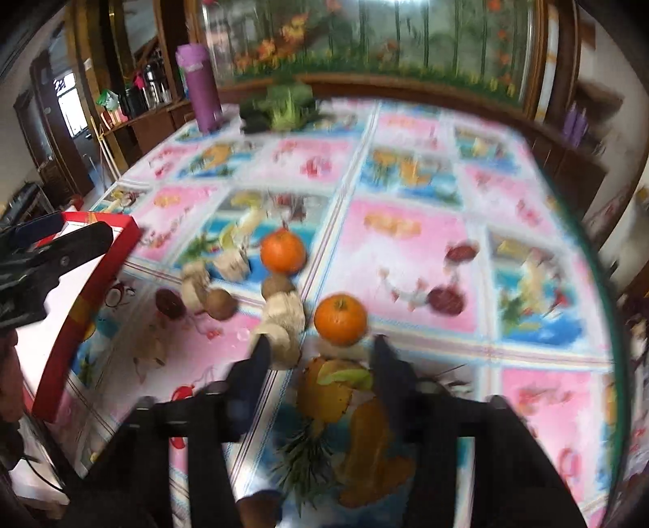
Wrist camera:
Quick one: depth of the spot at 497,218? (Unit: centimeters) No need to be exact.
23 centimeters.
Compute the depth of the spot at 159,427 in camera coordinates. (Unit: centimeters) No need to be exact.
6 centimeters.
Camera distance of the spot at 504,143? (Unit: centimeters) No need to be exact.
34 centimeters.
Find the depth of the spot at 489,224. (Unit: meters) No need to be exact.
0.22 meters.
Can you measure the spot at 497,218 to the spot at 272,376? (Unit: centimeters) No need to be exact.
28 centimeters.
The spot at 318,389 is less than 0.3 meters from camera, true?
Yes.
